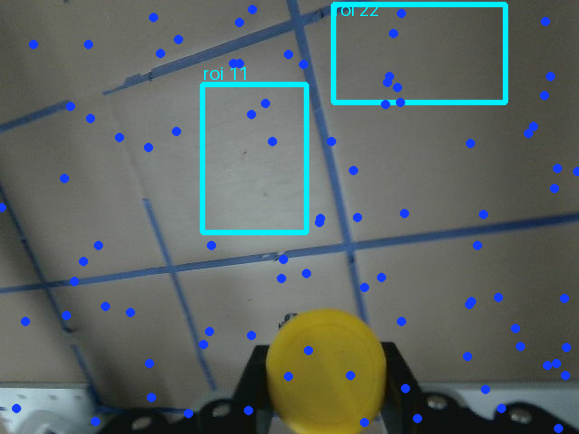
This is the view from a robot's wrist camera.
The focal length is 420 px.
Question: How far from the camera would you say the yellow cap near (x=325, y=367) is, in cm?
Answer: about 13.7 centimetres

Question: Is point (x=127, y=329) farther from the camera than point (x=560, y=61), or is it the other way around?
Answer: point (x=127, y=329)

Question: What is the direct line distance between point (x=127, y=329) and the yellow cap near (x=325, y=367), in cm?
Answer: about 43.5 centimetres

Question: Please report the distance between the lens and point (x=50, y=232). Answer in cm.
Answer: about 50.0 centimetres

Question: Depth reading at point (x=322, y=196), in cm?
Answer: about 43.7 centimetres

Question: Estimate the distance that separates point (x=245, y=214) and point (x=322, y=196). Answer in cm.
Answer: about 8.6 centimetres

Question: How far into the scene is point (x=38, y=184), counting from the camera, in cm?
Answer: about 49.0 centimetres

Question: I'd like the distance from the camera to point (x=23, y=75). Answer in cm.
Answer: about 46.6 centimetres

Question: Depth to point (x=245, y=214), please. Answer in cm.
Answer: about 45.5 centimetres

